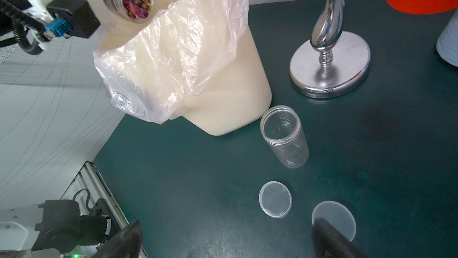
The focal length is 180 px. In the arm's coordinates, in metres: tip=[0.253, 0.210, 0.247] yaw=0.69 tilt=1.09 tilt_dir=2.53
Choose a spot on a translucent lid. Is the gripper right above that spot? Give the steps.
Translucent lid: at (275, 199)
Where the gripper would land: (294, 243)
Error right in the image ≈ -0.017 m
Error up in the image ≈ 0.061 m
Image right, in the arm's axes = (cos(yaw), sin(yaw)) = (cos(0.69), sin(0.69)) = (0.771, 0.637)
Image up, in the arm's axes = (-sin(yaw), cos(yaw)) = (-0.637, 0.771)
Move = error right · image right + error up · image up = -0.017 · (0.771, 0.637) + 0.061 · (-0.637, 0.771) = (-0.052, 0.036) m
Goal = tip + move = (0.253, 0.210) + (-0.052, 0.036) = (0.201, 0.246) m
Distance to move = √((-0.052)² + 0.036²) = 0.063 m
Lined up (within 0.02 m)? 0.063 ≥ 0.02, so no
